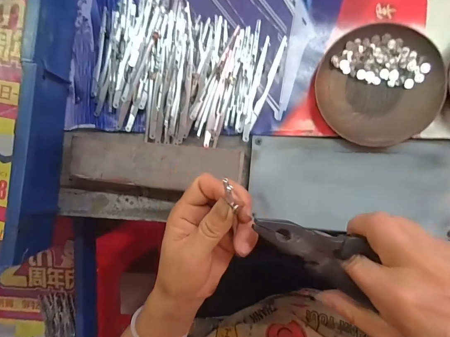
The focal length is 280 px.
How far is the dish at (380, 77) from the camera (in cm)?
27.7
